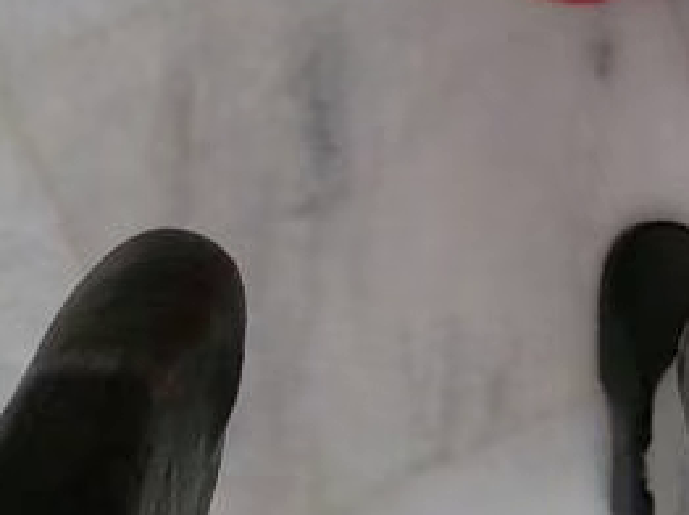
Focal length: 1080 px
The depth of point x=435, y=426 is 64.7 cm.
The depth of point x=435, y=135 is 63.9 cm.
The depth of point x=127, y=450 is 6.9 cm.
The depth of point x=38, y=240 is 65.3 cm.
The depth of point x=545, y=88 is 63.4 cm.
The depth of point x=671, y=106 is 63.2 cm.
